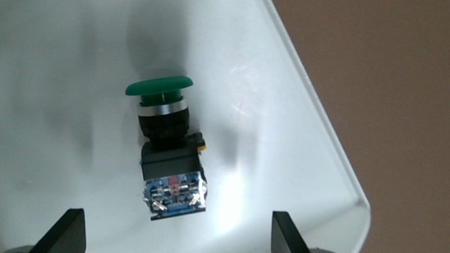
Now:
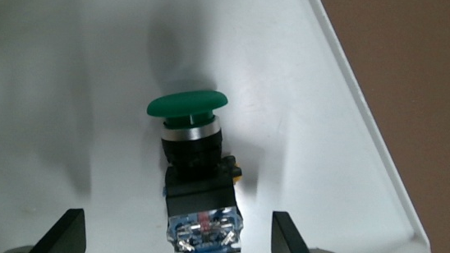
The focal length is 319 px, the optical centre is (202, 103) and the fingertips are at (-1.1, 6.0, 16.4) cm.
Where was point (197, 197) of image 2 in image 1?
[168, 163]
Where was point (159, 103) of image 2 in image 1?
[136, 85]
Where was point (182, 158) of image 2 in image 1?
[155, 131]
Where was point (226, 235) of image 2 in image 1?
[193, 196]
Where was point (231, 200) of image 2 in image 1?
[196, 166]
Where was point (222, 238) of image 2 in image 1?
[189, 199]
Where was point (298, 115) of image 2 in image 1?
[255, 97]
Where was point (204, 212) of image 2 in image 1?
[174, 176]
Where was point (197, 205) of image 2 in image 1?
[168, 170]
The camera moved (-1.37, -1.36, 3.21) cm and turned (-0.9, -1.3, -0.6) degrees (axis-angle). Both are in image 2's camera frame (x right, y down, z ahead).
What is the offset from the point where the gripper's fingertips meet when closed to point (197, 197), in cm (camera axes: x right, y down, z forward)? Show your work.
In image 1: (168, 163)
Lens distortion: small
With the camera's turn undone = (168, 163) rotated by (0.9, 1.3, 0.6) degrees = (175, 157)
Shift in y = 157 - 197 = -40 px
Pixels from centre = 157 - 103 = 54 px
Depth = (focal length * move down - pixels from centre * move ahead) / shift = (319 * (-1.36) - 54 * 3.21) / (-40) = (-433.84 - 173.34) / (-40) = -607.18 / (-40) = 15.2 cm
Right of the camera = (x - centre x) * depth / focal length = (197 - 202) * 15.2 / 319 = -0.2 cm
Down from the camera = (y - centre y) * depth / focal length = (197 - 103) * 15.2 / 319 = 4.5 cm
Offset = (right, down, depth) - fingertips = (-0.2, 4.5, 15.2) - (-1.1, 6.0, 16.4) = (0.9, -1.5, -1.2) cm
Between the fingers? maybe
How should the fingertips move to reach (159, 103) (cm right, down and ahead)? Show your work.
In image 1: (136, 85)
Lens distortion: small
With the camera's turn undone = (136, 85) rotated by (0.9, 1.3, 0.6) degrees = (144, 79)
Shift in y = 79 - 103 = -24 px
Pixels from centre = 79 - 103 = -24 px
Depth = (focal length * move down - pixels from centre * move ahead) / shift = (319 * (-1.36) - (-24) * 3.21) / (-24) = (-433.84 - (-77.04)) / (-24) = -356.8 / (-24) = 14.9 cm
Right of the camera = (x - centre x) * depth / focal length = (159 - 202) * 14.9 / 319 = -2.0 cm
Down from the camera = (y - centre y) * depth / focal length = (103 - 103) * 14.9 / 319 = 0.0 cm
Offset = (right, down, depth) - fingertips = (-2.0, 0.0, 14.9) - (-1.1, 6.0, 16.4) = (-0.9, -6.0, -1.5) cm
Between the fingers? no
